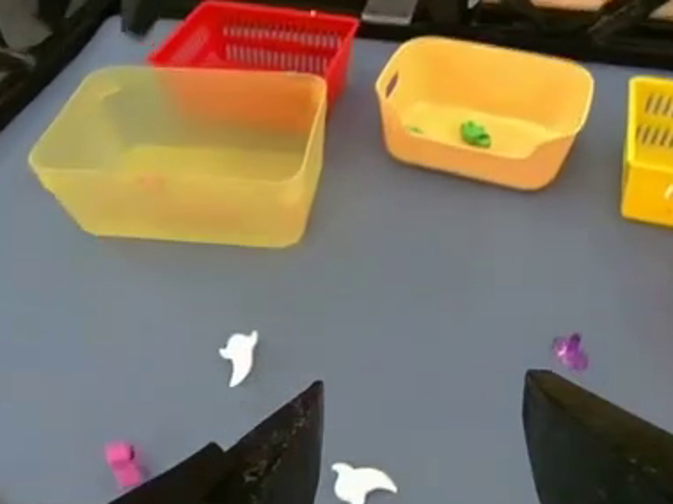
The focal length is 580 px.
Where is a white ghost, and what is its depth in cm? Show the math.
Position in the image: (359, 481)
Edge pixels: (335, 494), (379, 470)
Span in the image = √((379 − 335)² + (494 − 470)²) = 50 px
Physical span ≈ 2.5 cm
Depth = focal length × physical span ÷ span in the image = 580 × 2.5 ÷ 50 = 29.0 cm
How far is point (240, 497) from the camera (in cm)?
6.1
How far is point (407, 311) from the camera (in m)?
0.373
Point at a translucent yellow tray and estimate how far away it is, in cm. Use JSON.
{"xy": [178, 151], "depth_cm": 47.6}
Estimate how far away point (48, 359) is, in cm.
35.4
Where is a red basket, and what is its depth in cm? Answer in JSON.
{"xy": [233, 36], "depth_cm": 54.0}
